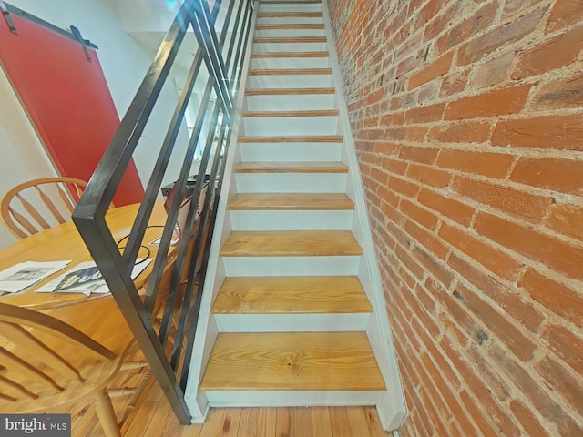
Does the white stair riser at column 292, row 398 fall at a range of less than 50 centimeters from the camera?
Nope
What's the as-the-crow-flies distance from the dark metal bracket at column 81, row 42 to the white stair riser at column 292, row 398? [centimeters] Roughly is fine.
288 centimeters
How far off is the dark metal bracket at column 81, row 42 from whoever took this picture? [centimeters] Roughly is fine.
196 centimeters
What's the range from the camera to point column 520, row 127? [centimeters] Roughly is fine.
49 centimeters
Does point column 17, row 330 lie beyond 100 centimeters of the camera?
Nope
